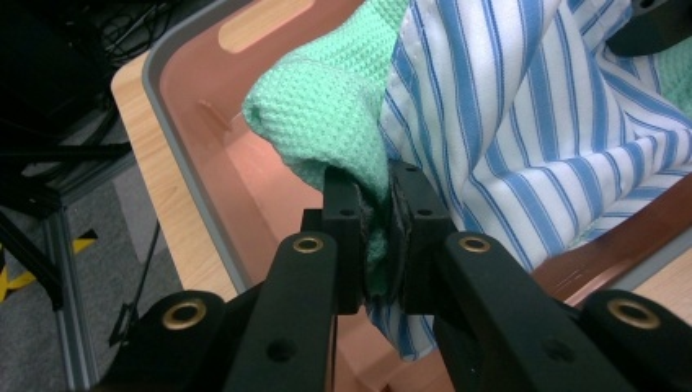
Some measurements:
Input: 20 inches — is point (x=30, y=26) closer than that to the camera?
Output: No
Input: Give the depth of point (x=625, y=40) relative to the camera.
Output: 4.0 inches
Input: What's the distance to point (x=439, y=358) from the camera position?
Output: 7.9 inches
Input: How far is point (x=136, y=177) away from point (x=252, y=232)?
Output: 46.6 inches
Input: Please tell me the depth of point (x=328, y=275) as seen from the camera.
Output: 2.5 inches
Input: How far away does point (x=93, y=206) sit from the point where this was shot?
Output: 46.5 inches
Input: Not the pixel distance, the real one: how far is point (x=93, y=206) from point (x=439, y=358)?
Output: 52.4 inches
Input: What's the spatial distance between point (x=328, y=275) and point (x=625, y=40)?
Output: 4.3 inches
